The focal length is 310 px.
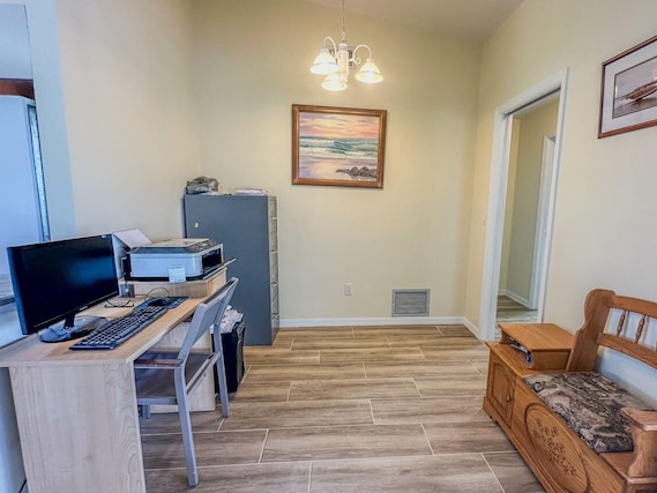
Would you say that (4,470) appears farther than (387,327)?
No

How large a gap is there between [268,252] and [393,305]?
151 cm

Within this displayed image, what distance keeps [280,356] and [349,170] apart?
6.24ft

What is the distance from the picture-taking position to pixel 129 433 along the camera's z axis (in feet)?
4.14

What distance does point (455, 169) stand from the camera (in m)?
3.25

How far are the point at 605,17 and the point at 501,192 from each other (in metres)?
1.43

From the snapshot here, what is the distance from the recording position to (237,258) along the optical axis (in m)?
2.88

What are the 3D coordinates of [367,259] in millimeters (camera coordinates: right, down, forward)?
(434, 136, 3369)

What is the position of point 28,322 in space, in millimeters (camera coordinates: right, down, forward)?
(-1114, 284, 1231)

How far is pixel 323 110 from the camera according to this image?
310 cm

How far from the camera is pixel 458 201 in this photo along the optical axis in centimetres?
330

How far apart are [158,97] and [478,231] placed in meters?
3.08

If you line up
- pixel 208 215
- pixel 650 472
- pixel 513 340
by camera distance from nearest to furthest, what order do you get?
pixel 650 472 < pixel 513 340 < pixel 208 215

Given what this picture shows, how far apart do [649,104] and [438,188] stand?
6.35 ft

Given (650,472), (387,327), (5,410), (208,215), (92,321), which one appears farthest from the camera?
(387,327)

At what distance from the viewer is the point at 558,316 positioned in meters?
1.98

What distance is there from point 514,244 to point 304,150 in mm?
3253

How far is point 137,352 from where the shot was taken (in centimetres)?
125

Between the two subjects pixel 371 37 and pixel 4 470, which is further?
pixel 371 37

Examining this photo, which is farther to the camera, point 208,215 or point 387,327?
point 387,327

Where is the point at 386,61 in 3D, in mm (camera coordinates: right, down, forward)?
(581, -1831, 3080)

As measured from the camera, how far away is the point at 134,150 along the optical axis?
2179mm

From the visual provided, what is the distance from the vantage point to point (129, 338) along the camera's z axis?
135cm
